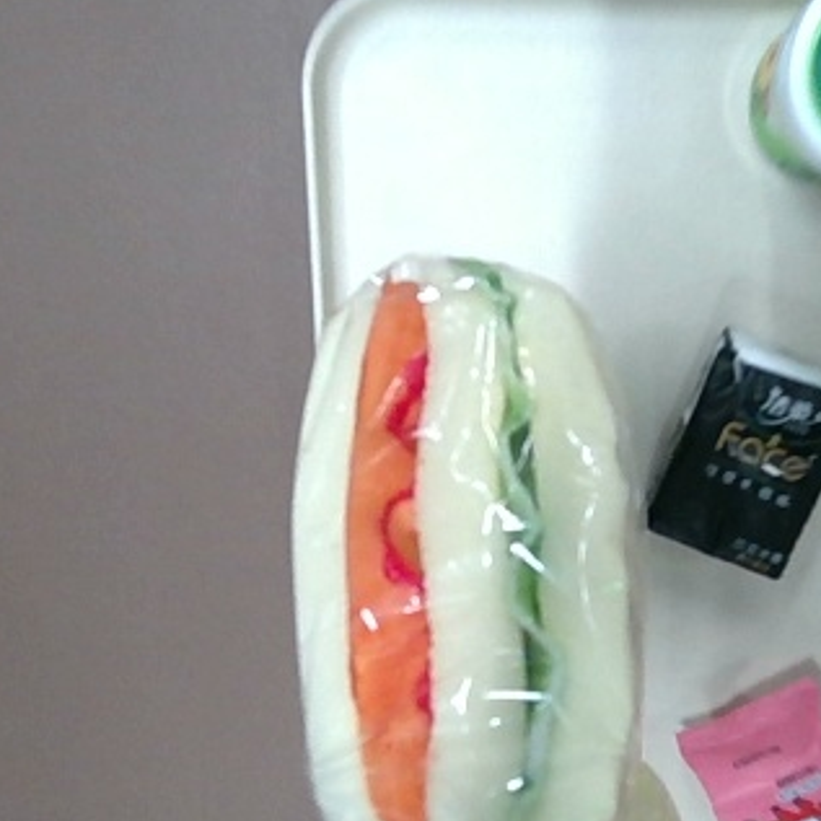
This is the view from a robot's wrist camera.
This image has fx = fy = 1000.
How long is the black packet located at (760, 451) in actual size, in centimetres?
7.1 centimetres
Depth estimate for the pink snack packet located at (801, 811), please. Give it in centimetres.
36.5 centimetres
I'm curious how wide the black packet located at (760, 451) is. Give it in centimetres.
5.1 centimetres
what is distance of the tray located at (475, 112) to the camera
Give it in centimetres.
33.3 centimetres
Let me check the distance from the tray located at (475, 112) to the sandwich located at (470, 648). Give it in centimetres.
25.4 centimetres
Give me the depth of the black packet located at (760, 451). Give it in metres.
0.335 metres
